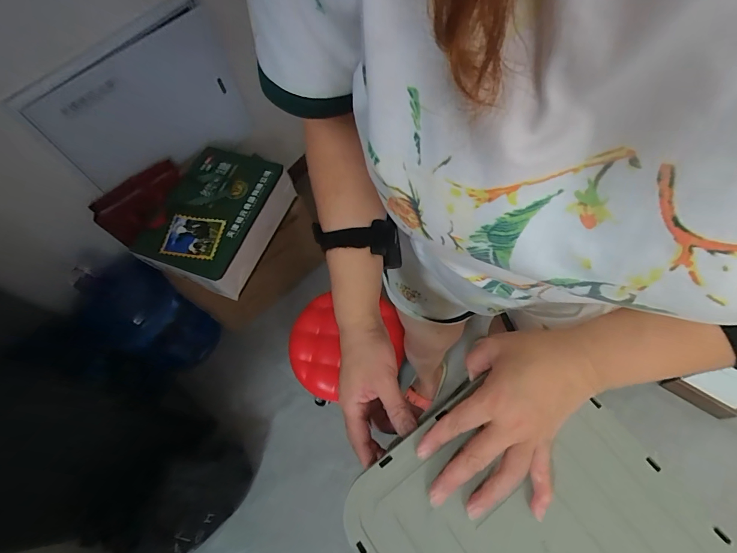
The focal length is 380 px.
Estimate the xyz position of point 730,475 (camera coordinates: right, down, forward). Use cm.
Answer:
(98.6, 54.3, 100.6)

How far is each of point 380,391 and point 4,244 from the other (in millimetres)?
781

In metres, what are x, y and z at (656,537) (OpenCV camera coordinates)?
(0.224, 0.203, 0.289)

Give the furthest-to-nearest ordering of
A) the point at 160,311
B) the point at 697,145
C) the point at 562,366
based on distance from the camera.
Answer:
the point at 160,311 > the point at 562,366 > the point at 697,145

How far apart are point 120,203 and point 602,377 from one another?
1117 mm

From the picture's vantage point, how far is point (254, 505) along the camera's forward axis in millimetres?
1093

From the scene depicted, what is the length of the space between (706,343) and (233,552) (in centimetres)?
121.2

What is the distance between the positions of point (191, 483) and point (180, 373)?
30.9 centimetres

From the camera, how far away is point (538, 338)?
0.29 m

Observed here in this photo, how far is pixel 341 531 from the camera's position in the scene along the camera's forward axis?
111.0 cm

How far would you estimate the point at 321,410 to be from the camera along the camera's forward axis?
1.23m

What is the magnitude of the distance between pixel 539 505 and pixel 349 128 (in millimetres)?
361

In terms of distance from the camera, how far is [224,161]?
1.02 meters

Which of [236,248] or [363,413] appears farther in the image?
[236,248]

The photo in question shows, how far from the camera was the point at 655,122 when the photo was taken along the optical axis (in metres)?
0.15

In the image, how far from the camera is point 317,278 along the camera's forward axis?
139.1 cm

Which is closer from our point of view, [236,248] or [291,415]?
[236,248]

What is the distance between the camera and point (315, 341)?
1067 mm

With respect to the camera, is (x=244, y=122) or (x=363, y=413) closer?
(x=363, y=413)

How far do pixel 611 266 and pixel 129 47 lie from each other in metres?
1.05

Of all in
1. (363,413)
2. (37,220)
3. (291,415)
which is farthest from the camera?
(291,415)

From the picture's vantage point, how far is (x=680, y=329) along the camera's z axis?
249 mm

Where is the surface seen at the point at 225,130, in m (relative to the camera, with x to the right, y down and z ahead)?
(-0.422, -0.431, 1.128)
